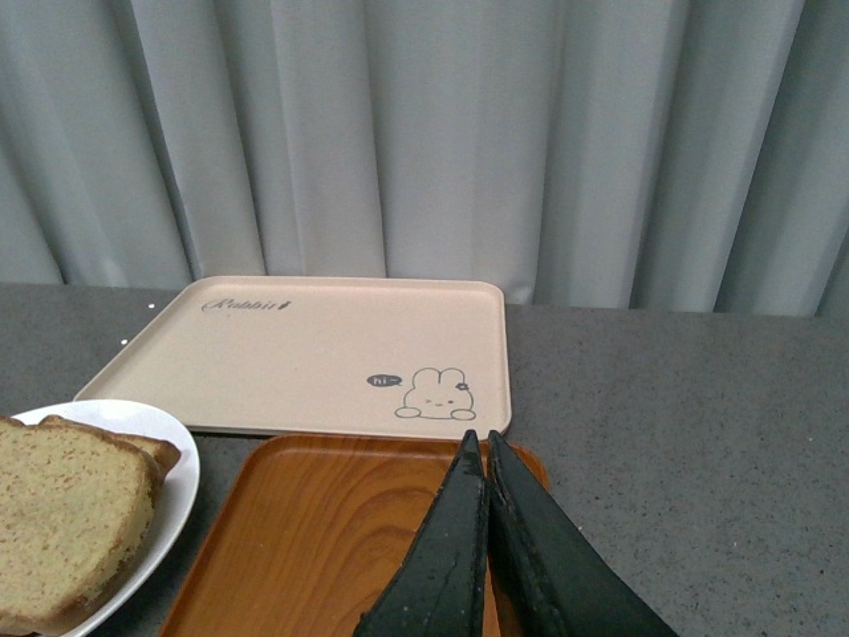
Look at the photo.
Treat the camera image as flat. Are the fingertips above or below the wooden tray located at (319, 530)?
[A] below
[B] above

[B] above

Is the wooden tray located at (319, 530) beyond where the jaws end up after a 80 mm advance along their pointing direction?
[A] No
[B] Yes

[B] Yes

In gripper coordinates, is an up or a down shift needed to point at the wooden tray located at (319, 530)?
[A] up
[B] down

[B] down

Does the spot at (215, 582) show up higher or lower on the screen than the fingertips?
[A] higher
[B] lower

[B] lower

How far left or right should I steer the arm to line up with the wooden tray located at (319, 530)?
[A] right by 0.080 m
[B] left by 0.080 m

[B] left by 0.080 m

